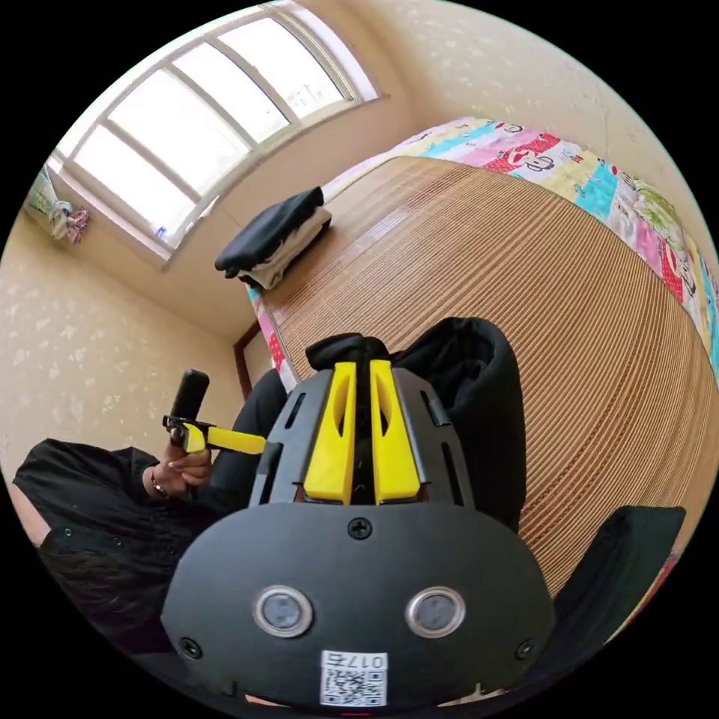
The distance from the camera to the point at (514,310) is 31.3cm.
The point at (529,243) lies at roughly 32.0cm from the camera.
The estimated distance from the point at (529,243) to the point at (514,310) is 19.5cm.
